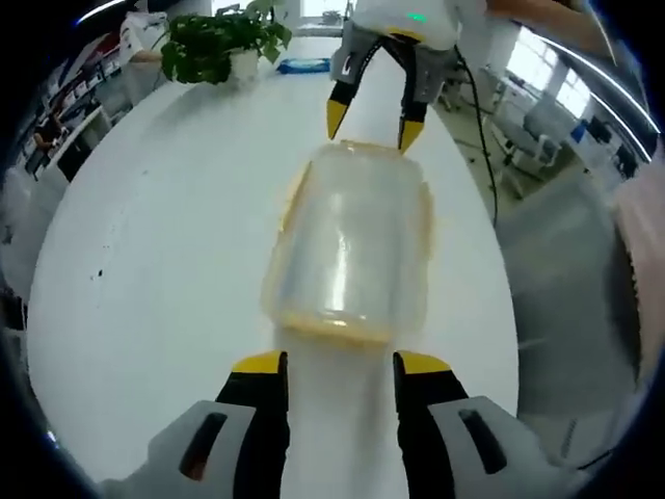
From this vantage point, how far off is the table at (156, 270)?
about 200 millimetres
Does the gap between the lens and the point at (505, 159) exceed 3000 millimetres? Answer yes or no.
no
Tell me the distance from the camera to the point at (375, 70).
about 575 millimetres
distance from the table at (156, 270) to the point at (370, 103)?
about 504 millimetres
